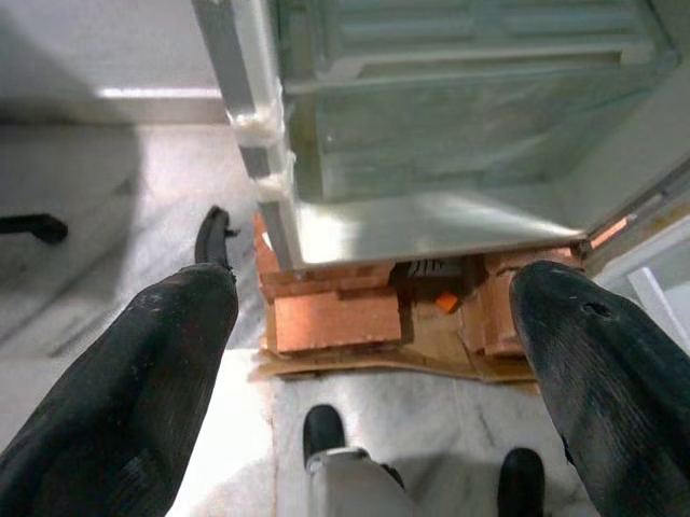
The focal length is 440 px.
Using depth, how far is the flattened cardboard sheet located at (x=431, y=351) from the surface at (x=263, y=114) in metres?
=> about 0.547 m
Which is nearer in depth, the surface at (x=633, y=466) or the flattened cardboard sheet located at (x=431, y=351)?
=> the surface at (x=633, y=466)
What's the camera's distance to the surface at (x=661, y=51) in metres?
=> about 0.383 m
